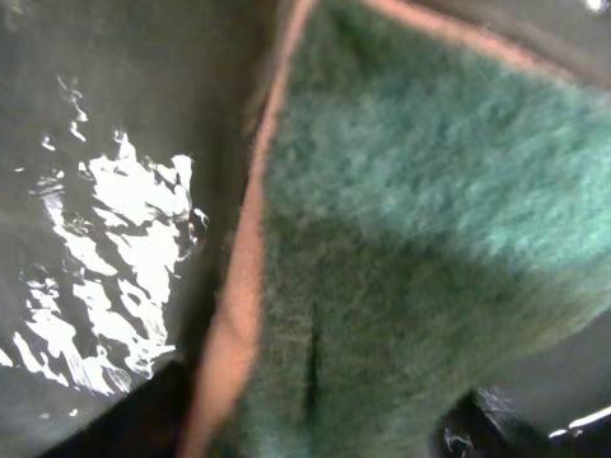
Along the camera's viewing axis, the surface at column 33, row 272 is 8.4cm out.
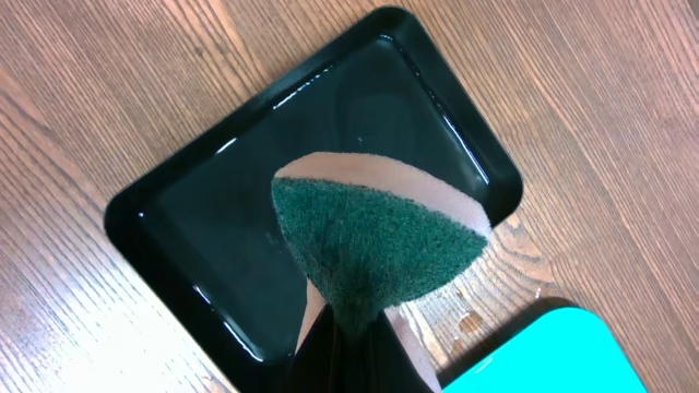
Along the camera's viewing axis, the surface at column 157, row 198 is 27.8cm out.
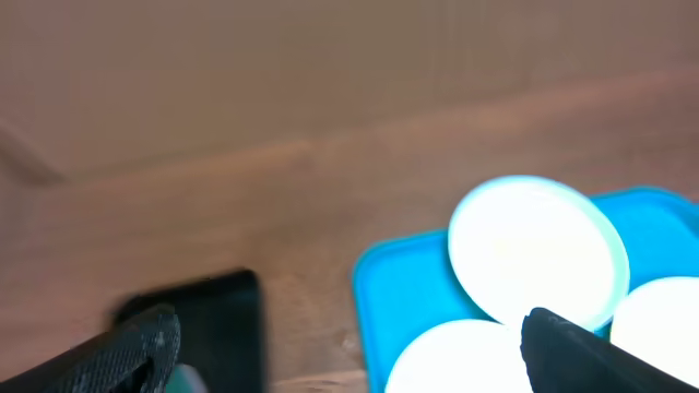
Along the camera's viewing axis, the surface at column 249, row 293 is 44.5cm out.
